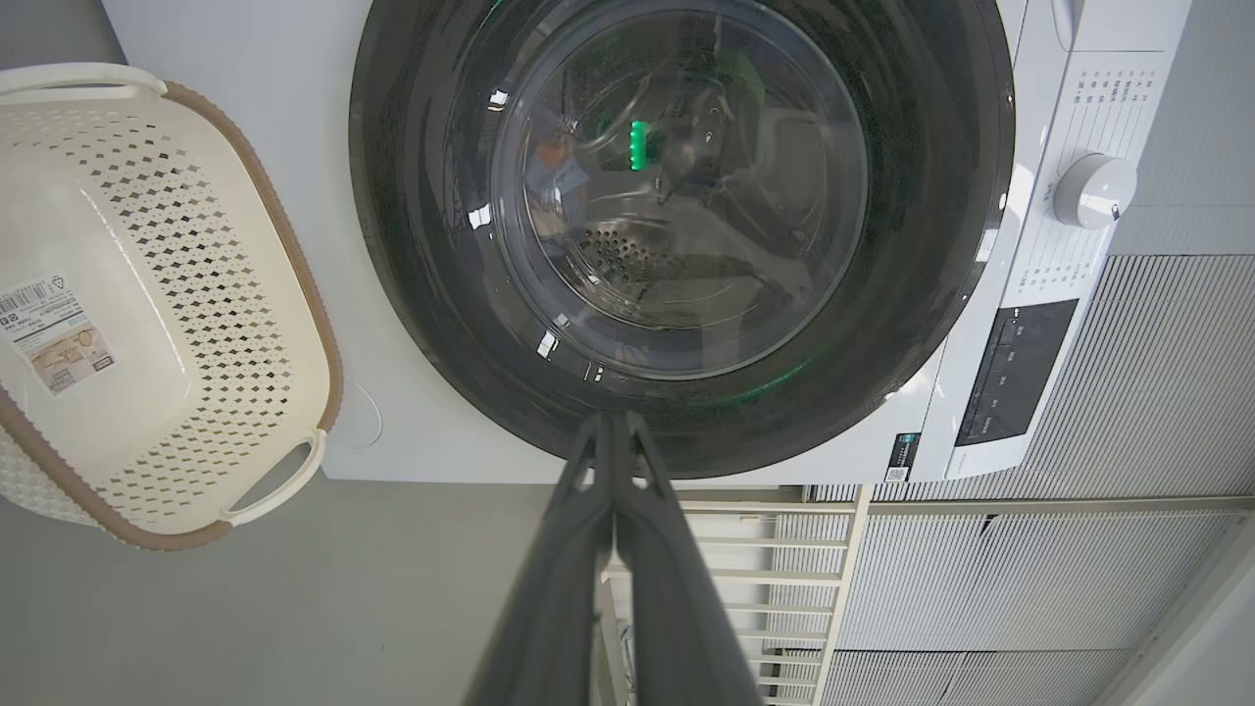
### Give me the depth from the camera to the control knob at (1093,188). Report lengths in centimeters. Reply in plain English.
From the viewpoint of this photo, the control knob at (1093,188) is 32.8 cm away.

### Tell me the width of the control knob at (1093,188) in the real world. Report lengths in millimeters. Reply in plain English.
Side to side, the width of the control knob at (1093,188) is about 53 mm.

